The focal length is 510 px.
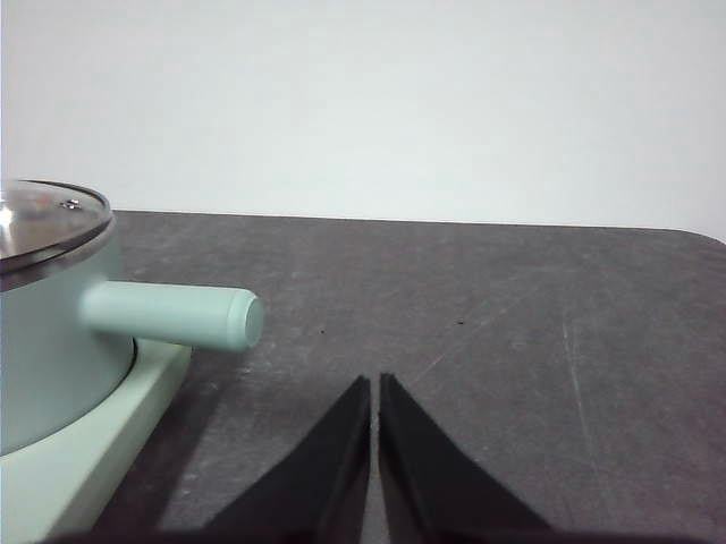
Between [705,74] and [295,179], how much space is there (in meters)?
0.551

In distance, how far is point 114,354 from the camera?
0.280 metres

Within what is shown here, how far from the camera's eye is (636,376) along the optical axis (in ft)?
1.331

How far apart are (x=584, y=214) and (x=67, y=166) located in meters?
0.742

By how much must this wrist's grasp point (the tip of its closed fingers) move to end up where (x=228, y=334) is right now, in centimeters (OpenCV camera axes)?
(-6.8, 0.1, 11.7)

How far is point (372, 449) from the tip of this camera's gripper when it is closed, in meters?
0.220

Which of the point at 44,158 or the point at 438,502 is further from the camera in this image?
the point at 44,158

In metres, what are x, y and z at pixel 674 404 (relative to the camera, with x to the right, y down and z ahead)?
(0.221, 0.098, 0.376)

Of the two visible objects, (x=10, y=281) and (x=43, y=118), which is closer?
(x=10, y=281)

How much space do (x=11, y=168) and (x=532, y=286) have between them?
73.4 cm

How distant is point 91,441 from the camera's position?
24.8cm

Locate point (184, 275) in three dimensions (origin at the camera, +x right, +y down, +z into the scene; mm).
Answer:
(-204, 6, 556)

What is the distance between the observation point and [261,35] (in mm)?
655

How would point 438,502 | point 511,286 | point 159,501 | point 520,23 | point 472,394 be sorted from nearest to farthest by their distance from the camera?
point 438,502 → point 159,501 → point 472,394 → point 511,286 → point 520,23

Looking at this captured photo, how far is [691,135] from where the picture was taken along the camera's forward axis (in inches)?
26.86

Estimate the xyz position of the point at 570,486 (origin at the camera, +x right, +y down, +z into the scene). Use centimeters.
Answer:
(11.6, 12.7, 30.2)

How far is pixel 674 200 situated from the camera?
2.362 ft

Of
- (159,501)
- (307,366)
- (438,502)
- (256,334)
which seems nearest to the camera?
(438,502)

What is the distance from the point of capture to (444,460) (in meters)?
0.082

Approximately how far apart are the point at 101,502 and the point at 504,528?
0.244 m

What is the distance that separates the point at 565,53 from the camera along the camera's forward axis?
64.9 centimetres

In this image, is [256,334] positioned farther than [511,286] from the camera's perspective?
No

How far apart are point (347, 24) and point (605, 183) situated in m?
0.408

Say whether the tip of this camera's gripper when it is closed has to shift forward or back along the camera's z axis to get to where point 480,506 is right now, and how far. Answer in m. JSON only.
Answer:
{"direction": "back", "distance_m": 0.053}

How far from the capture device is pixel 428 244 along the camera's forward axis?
2.181ft

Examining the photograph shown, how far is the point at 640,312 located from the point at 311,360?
32.9cm

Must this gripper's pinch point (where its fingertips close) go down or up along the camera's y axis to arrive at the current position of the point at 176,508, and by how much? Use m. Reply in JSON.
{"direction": "down", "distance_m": 0.101}
